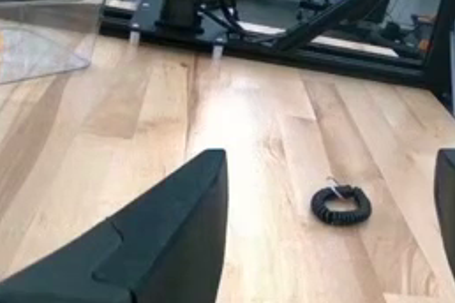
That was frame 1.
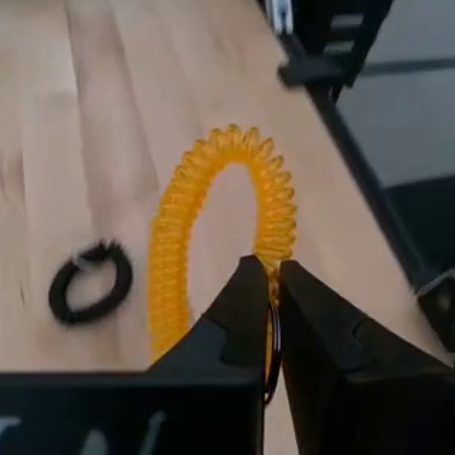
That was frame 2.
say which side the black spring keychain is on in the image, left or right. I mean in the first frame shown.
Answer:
Right.
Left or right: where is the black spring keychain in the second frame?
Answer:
Left.
